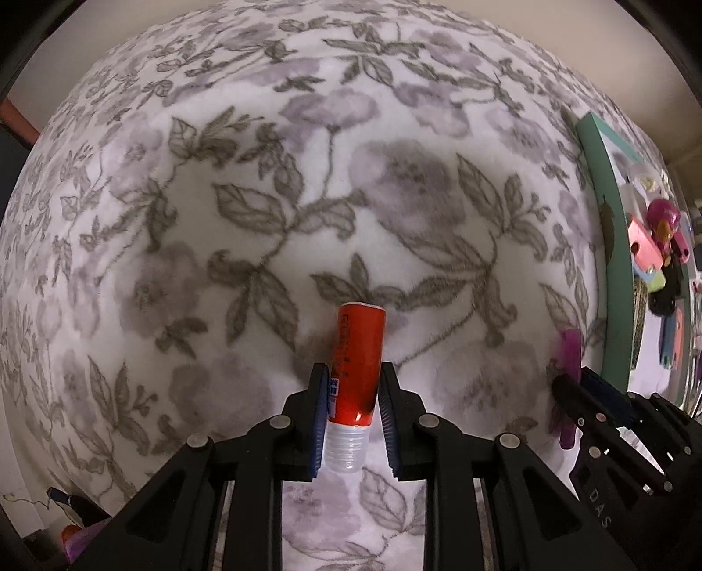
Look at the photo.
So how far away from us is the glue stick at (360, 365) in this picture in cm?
About 10.9 centimeters
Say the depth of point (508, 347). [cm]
About 12.7 centimeters
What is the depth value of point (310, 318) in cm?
About 12.6 centimeters
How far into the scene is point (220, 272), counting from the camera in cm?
About 12.7 centimeters
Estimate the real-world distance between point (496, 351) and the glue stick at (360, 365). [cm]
About 7.6 centimeters
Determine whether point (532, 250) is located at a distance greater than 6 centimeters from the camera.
Yep
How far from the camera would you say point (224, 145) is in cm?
About 13.6 centimeters
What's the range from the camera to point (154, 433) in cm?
About 11.4 centimeters
